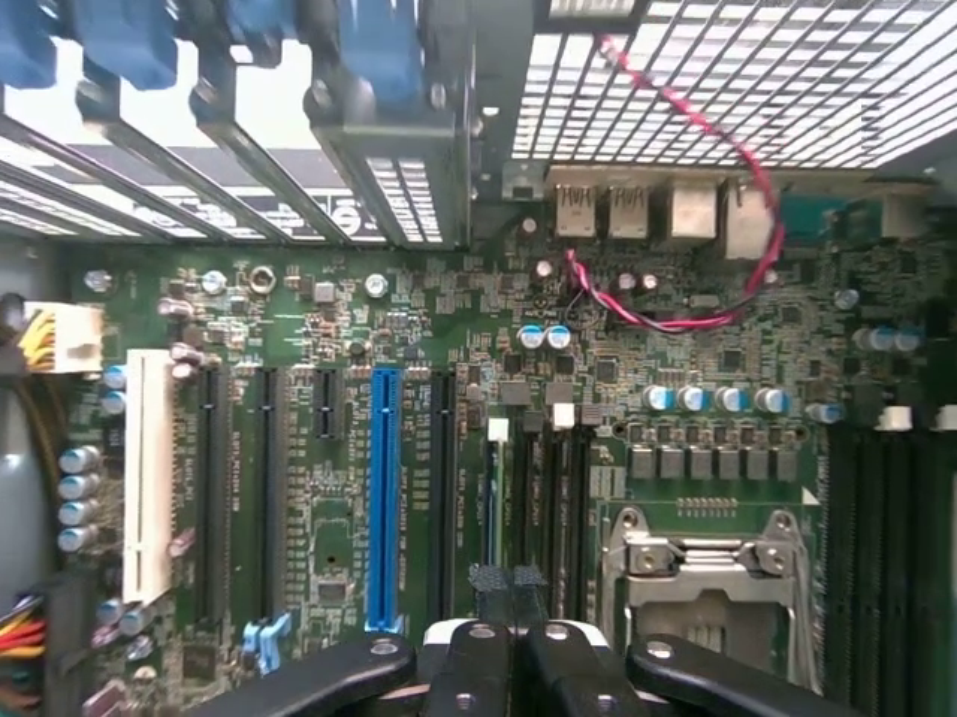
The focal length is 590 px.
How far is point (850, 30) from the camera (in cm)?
10.5
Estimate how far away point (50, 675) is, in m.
0.189
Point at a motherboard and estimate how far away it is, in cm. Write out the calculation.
Position in the image: (377, 424)
Endpoints: (70, 476), (835, 454)
Span in pixels = √((835 − 70)² + (476 − 454)²) = 765 px
Real span ≈ 27.6 cm
Distance from the camera = focal length × real span ÷ span in pixels = 590 × 27.6 ÷ 765 = 21.3 cm
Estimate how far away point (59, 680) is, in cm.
19.2
